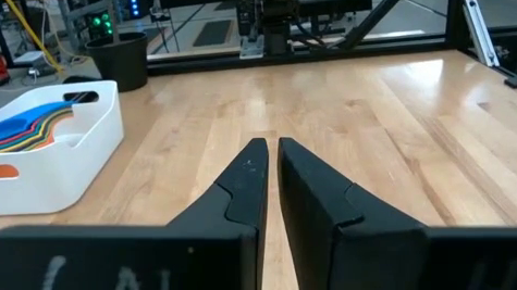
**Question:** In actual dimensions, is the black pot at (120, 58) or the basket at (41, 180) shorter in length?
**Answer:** The black pot

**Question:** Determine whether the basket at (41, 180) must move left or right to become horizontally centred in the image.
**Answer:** Right

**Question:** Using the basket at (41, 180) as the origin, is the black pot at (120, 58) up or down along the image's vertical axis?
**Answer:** Up

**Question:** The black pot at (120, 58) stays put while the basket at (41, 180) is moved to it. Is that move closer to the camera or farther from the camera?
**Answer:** Farther

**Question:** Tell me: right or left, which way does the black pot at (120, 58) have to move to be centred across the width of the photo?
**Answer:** Right

